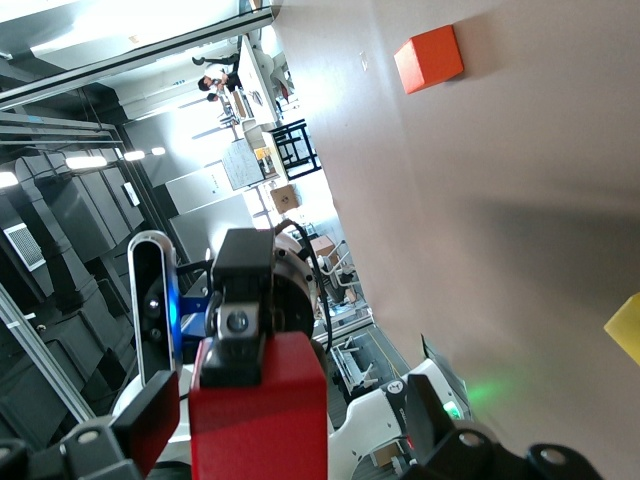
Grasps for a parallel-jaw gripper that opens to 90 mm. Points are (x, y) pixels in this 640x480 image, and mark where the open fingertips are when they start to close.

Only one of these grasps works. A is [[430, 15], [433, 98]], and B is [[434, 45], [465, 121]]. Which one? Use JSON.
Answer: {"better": "A", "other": "finger_hits_object"}

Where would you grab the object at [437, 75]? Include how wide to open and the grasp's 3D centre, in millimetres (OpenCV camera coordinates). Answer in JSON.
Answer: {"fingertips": [[423, 26], [441, 92]], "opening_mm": 73, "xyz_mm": [122, -202, 427]}

